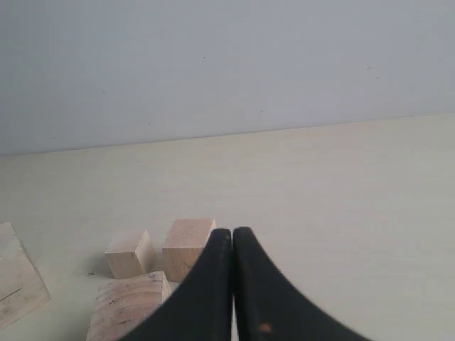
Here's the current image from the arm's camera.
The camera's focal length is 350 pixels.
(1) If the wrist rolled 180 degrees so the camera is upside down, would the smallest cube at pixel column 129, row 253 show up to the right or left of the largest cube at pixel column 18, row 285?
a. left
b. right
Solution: a. left
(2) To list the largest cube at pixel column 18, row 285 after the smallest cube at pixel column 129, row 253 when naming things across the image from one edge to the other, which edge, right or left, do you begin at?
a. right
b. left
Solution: a. right
